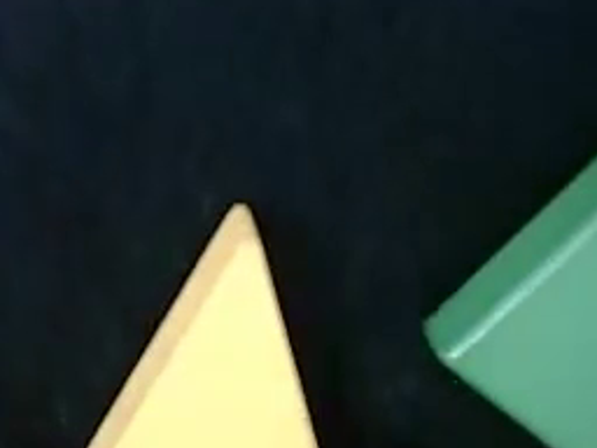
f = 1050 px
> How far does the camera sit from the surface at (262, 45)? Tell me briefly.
Looks like 10 cm.
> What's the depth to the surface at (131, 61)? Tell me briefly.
About 10 cm from the camera.
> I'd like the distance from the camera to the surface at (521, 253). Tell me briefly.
About 10 cm from the camera.
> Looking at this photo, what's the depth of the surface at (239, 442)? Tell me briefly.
Maybe 11 cm.
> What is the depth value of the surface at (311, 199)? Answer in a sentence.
It's 10 cm away.
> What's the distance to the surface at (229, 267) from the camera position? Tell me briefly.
Close to 11 cm.
